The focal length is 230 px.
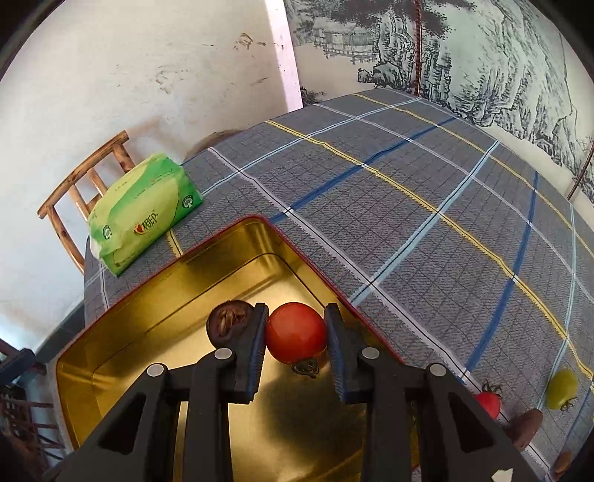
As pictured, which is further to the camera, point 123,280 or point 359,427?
point 123,280

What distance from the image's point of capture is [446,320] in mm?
136

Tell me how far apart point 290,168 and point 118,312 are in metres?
0.228

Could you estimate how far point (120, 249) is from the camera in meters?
0.185

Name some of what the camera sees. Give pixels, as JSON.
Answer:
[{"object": "small red tomato", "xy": [489, 402]}, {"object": "yellow-green tomato", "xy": [561, 388]}]

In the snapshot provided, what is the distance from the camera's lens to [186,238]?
8.42 inches

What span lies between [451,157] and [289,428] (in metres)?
0.353

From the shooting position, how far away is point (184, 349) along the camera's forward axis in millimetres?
151

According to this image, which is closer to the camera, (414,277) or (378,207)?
(414,277)

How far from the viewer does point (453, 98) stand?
0.361 metres

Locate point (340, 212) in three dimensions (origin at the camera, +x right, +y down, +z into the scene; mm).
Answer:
(42, -37, 206)

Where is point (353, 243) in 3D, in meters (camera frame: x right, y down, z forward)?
(0.048, -0.007, 0.185)

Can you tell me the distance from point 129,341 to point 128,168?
0.588 metres

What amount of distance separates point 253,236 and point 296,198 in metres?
0.083

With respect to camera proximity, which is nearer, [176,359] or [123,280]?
[176,359]

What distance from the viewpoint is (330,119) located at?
1.069 ft

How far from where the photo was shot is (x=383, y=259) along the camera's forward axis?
0.568ft

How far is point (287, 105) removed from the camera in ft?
2.824
